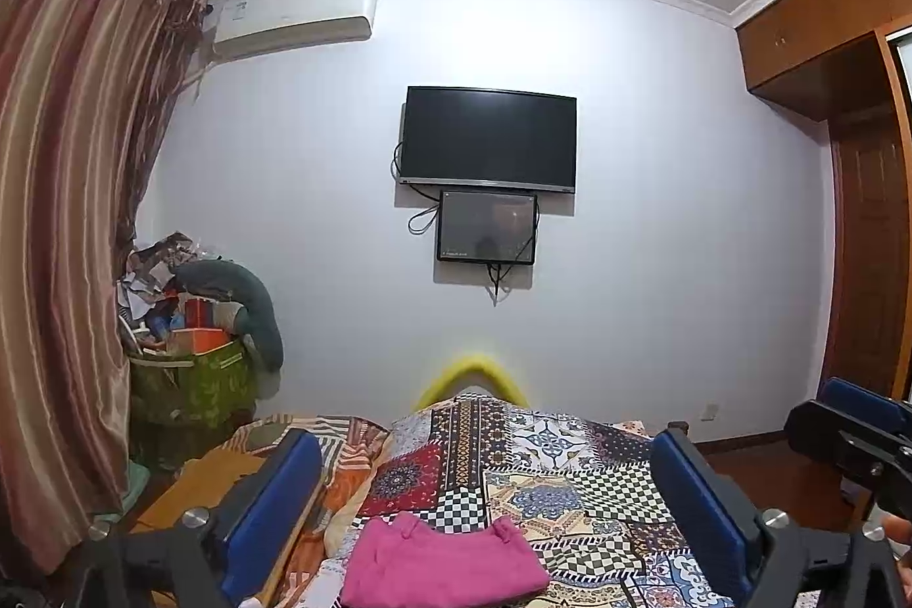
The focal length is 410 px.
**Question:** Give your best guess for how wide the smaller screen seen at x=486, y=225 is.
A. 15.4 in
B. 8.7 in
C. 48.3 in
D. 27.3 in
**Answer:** A

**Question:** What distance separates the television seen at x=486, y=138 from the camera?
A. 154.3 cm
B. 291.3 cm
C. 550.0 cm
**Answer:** A

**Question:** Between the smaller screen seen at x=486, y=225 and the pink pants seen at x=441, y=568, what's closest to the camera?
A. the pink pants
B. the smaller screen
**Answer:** A

